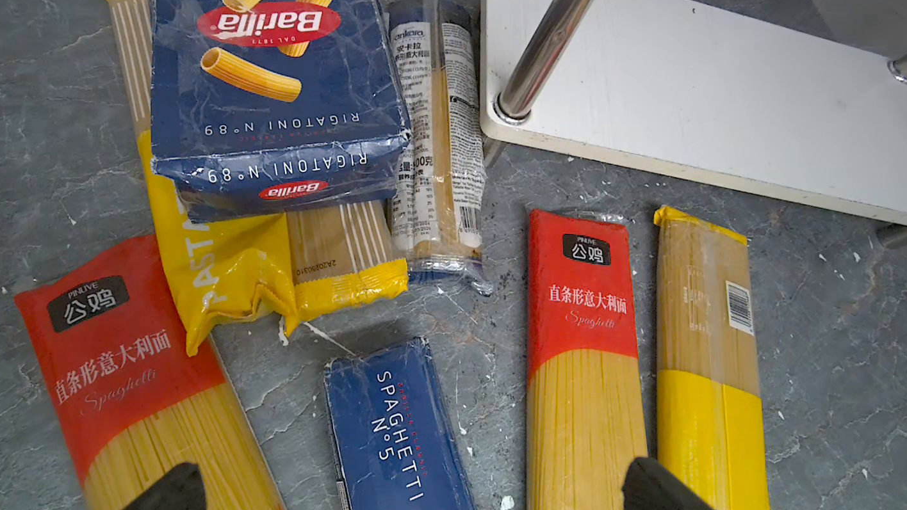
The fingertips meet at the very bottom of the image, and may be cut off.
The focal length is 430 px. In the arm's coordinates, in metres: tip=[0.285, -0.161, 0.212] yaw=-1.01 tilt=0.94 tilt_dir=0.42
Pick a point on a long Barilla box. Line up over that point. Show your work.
Long Barilla box: at (282, 127)
Where the gripper would land: (353, 481)
Gap right in the image ≈ -0.056 m
Gap up in the image ≈ 0.171 m
Image right, in the arm's axes = (cos(yaw), sin(yaw)) = (cos(-1.01), sin(-1.01)) = (0.532, -0.847)
Image up, in the arm's axes = (-sin(yaw), cos(yaw)) = (0.847, 0.532)
Move = gap right * image right + gap up * image up = -0.056 * (0.532, -0.847) + 0.171 * (0.847, 0.532) = (0.115, 0.138) m
Target = tip + move = (0.285, -0.161) + (0.115, 0.138) = (0.400, -0.023) m
Length of the move = sqrt(0.115^2 + 0.138^2) = 0.180 m
Lined up before moving (within 0.02 m)? 0.180 >= 0.02, so no
